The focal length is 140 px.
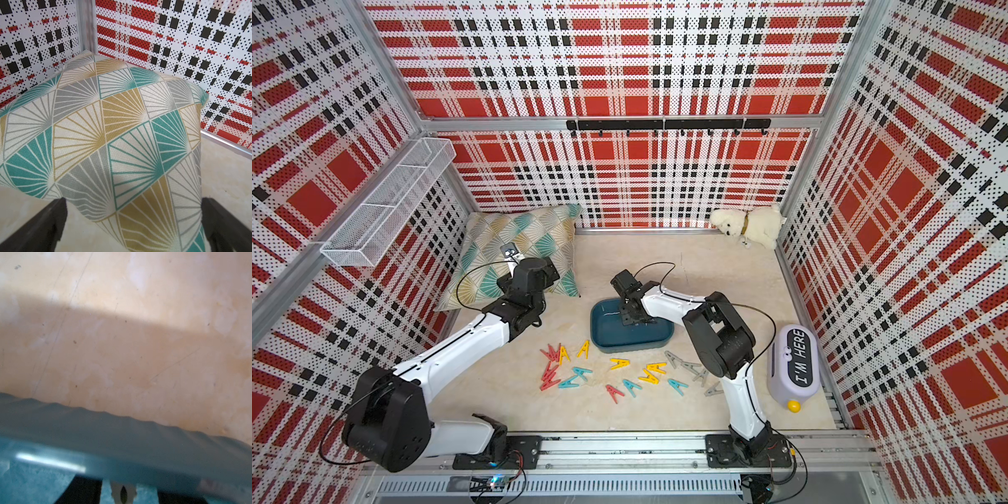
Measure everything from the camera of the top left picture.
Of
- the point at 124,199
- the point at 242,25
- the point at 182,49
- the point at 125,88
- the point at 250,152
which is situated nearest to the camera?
the point at 124,199

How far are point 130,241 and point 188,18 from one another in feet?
1.404

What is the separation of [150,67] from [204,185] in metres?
0.350

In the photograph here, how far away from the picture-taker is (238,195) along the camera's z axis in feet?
1.099

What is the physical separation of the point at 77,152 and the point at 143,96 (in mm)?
137

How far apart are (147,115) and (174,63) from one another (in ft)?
0.894

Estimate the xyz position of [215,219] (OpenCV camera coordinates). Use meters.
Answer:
(0.049, 0.048, 0.078)

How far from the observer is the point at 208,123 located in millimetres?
487

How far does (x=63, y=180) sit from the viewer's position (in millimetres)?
179

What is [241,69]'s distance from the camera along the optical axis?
0.348m

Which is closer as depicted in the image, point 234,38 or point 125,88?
point 125,88

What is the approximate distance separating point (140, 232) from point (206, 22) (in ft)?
1.346

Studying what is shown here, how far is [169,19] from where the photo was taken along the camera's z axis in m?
0.356

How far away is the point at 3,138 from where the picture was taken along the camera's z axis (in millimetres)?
213

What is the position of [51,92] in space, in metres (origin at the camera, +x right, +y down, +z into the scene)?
(-0.122, -0.053, 0.247)

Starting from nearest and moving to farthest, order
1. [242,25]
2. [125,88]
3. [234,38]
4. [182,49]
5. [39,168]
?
1. [39,168]
2. [125,88]
3. [242,25]
4. [234,38]
5. [182,49]

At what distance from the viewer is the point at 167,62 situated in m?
0.426

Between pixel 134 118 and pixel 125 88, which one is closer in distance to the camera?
pixel 134 118

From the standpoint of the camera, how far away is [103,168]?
0.178 m

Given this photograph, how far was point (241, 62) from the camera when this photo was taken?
0.339 m

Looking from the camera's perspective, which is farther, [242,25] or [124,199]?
[242,25]

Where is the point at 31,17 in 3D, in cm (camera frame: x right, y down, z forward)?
(-20.7, -22.4, 32.5)

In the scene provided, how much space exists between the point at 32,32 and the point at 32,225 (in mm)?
401
